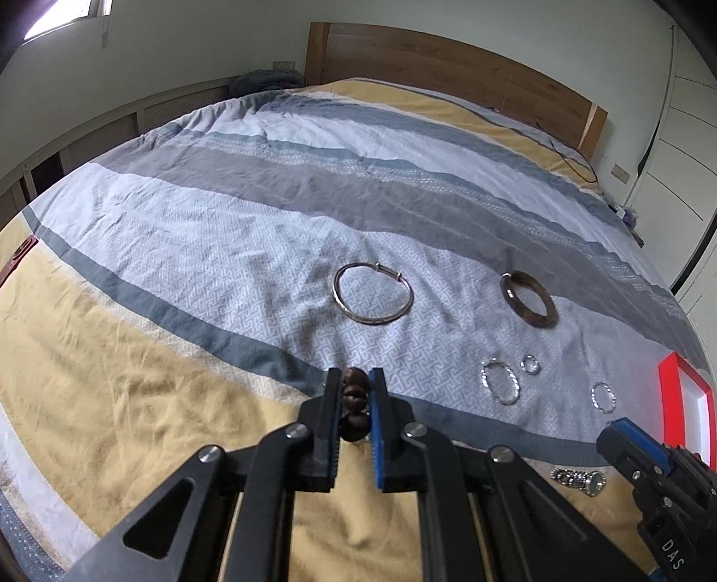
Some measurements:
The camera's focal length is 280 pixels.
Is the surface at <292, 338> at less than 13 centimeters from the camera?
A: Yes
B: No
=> B
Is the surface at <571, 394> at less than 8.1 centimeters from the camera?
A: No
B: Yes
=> A
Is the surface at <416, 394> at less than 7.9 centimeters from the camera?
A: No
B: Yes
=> A
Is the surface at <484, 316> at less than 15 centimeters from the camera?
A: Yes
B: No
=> B
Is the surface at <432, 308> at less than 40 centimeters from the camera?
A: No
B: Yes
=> B
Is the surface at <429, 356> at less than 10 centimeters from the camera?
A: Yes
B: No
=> B
